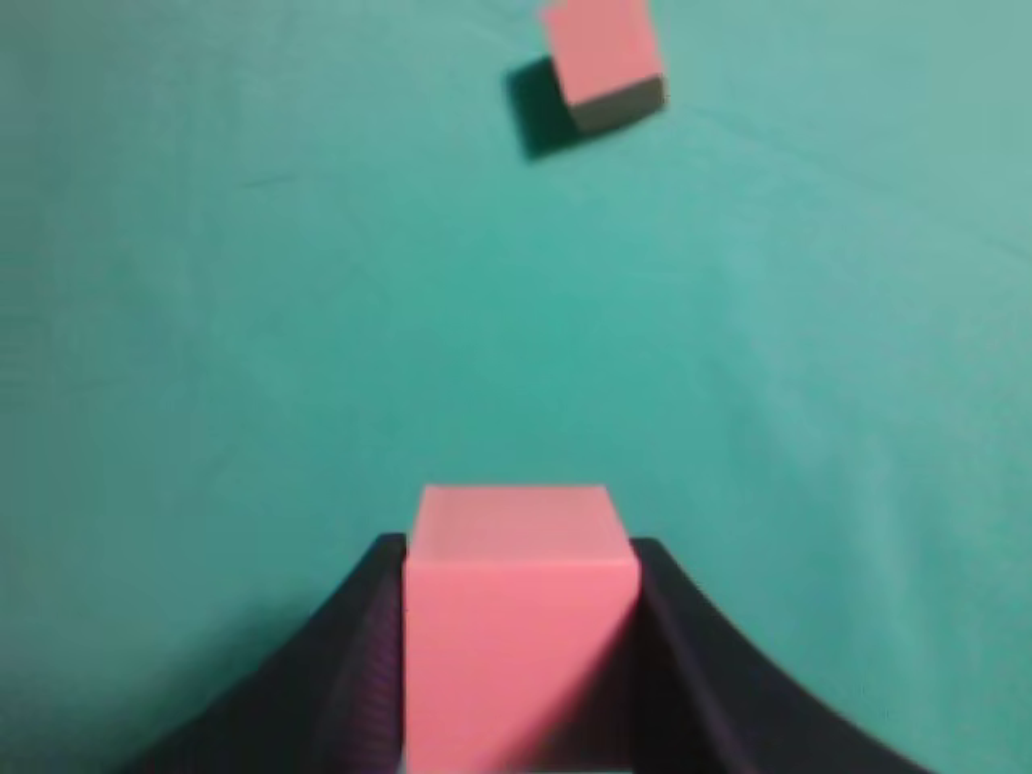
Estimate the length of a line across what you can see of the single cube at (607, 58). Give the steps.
Actual size ≈ 3.0 cm
Endpoints: (556, 72), (657, 46)
Size in pixels = √((657 − 556)² + (72 − 46)²) = 104 px
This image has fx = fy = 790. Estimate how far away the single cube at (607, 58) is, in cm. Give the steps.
Distance = focal length × actual size ÷ size in pixels = 790 × 3.0 ÷ 104 = 22.8 cm
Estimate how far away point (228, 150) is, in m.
0.29
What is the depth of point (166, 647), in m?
0.29
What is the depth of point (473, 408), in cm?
26.9
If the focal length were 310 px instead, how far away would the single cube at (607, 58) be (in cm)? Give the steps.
Distance = focal length × actual size ÷ size in pixels = 310 × 3.0 ÷ 104 = 8.9 cm
